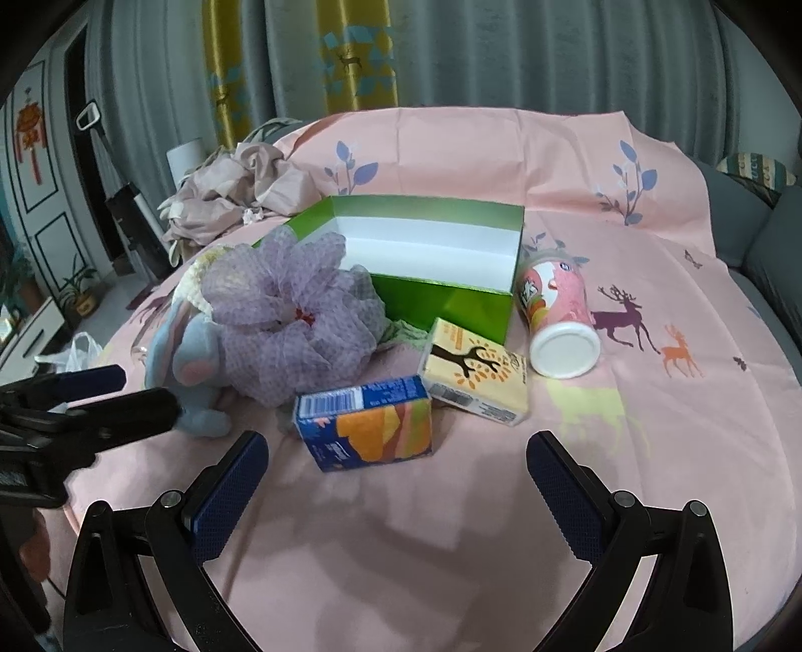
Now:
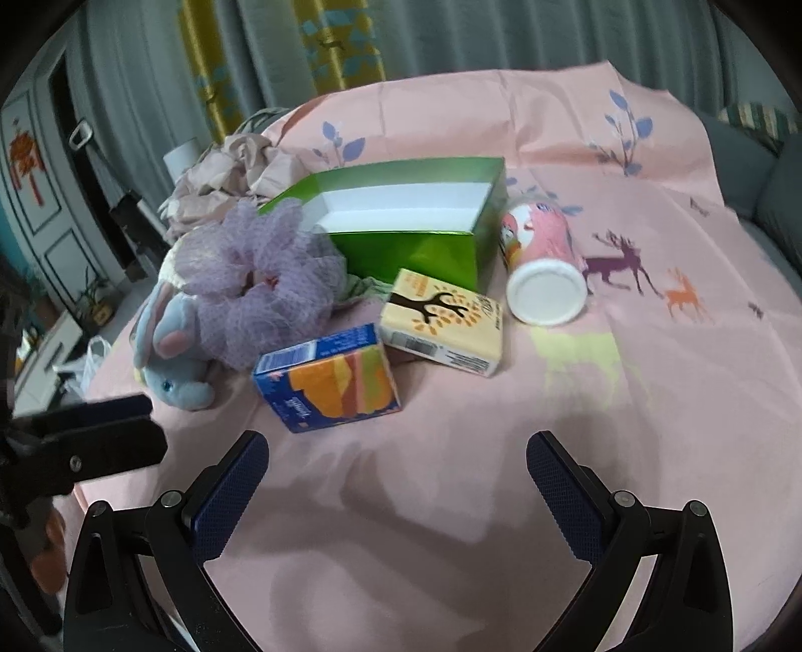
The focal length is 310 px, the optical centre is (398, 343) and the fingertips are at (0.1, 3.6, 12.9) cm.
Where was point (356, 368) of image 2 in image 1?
[404, 420]
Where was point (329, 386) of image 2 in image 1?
[374, 434]
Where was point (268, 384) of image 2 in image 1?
[312, 429]
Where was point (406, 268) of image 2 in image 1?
[441, 317]
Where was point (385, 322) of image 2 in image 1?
[429, 375]
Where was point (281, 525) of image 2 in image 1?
[310, 556]
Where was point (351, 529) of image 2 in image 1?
[377, 559]
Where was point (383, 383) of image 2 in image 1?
[424, 433]
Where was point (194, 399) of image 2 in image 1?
[210, 428]
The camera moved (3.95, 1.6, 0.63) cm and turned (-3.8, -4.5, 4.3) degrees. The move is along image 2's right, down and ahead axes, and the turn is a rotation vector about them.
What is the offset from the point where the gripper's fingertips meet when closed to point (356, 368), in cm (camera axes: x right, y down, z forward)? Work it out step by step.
Match in image 1: (404, 420)
Lens distortion: small
Corrected for the turn = (404, 420) rotated by (3.8, 4.5, -4.3) degrees = (433, 397)
Shift in x = 433 - 356 = 77 px
Pixels from centre = 433 - 398 = 35 px
Depth = (focal length × move right - pixels from centre × move ahead) / shift = (310 × 3.95 - 35 × 0.63) / 77 = (1224.5 - 22.05) / 77 = 1202.45 / 77 = 15.6 cm
Right of the camera = (x - centre x) × depth / focal length = (356 - 398) × 15.6 / 310 = -2.1 cm
Down from the camera = (y - centre y) × depth / focal length = (368 - 343) × 15.6 / 310 = 1.3 cm
Offset = (right, down, depth) - fingertips = (-2.1, 1.3, 15.6) - (0.1, 3.6, 12.9) = (-2.2, -2.3, 2.7) cm
Between the fingers? no
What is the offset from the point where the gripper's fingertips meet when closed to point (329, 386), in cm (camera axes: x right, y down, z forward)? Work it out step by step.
Match in image 1: (374, 434)
Lens distortion: small
Corrected for the turn = (374, 434) rotated by (3.8, 4.5, -4.3) degrees = (405, 413)
Shift in x = 405 - 329 = 76 px
Pixels from centre = 405 - 398 = 7 px
Depth = (focal length × move right - pixels from centre × move ahead) / shift = (310 × 3.95 - 7 × 0.63) / 76 = (1224.5 - 4.41) / 76 = 1220.09 / 76 = 16.1 cm
Right of the camera = (x - centre x) × depth / focal length = (329 - 398) × 16.1 / 310 = -3.6 cm
Down from the camera = (y - centre y) × depth / focal length = (386 - 343) × 16.1 / 310 = 2.2 cm
Offset = (right, down, depth) - fingertips = (-3.6, 2.2, 16.1) - (0.1, 3.6, 12.9) = (-3.7, -1.4, 3.2) cm
Between the fingers? no
